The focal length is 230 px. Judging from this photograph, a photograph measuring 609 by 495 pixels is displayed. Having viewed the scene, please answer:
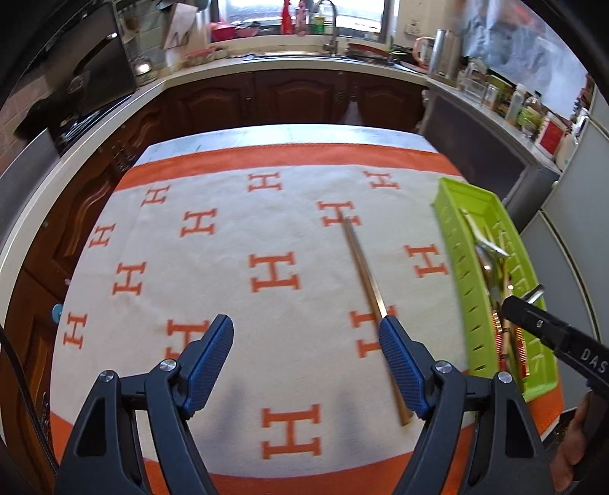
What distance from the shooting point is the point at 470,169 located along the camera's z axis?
0.615 meters

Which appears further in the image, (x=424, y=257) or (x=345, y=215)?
(x=345, y=215)

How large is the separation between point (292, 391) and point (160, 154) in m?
0.483

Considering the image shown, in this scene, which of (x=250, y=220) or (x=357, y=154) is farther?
(x=357, y=154)

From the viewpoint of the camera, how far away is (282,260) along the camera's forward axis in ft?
0.783

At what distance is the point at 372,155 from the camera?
0.373m

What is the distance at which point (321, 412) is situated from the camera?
0.156 metres

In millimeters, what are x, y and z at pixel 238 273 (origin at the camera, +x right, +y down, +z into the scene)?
(-64, 15, 228)

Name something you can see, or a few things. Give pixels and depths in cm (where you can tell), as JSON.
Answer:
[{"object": "green utensil tray", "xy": [455, 228], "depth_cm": 23.6}, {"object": "sink", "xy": [327, 55]}, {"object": "grey fridge", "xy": [571, 213]}]

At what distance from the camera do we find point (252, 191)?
30.1 centimetres

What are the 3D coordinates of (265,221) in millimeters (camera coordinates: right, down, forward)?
(-44, -44, 271)

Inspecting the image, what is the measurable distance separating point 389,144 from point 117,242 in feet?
1.680

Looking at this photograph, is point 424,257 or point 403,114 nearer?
point 424,257

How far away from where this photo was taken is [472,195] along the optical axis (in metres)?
0.281

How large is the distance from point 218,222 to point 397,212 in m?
0.228

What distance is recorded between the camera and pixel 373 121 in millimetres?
866

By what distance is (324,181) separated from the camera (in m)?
0.319

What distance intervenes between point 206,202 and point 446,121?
91.3 cm
